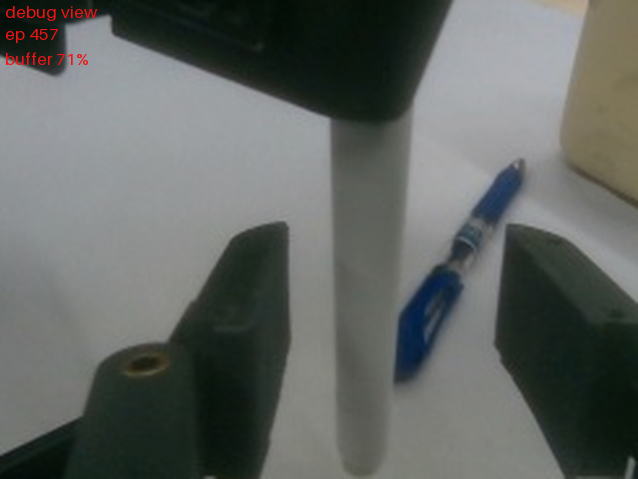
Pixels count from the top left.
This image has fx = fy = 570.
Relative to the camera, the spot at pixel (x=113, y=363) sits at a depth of 70 mm.
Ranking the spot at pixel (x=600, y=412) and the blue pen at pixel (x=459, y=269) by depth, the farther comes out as the blue pen at pixel (x=459, y=269).
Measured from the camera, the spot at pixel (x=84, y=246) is 244 mm away.
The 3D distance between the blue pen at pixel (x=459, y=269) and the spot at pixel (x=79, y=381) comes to 138 mm.
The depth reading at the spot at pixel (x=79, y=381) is 192 mm.
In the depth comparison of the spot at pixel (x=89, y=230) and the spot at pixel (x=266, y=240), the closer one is the spot at pixel (x=266, y=240).
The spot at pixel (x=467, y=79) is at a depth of 345 mm.
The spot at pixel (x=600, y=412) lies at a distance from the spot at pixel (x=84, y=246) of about 219 mm.
